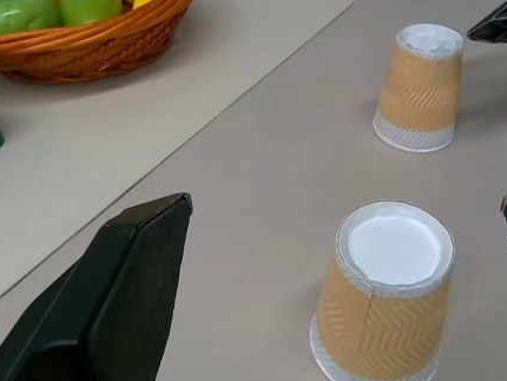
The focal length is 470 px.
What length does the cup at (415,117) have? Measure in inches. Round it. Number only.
4
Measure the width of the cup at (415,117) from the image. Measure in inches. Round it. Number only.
2
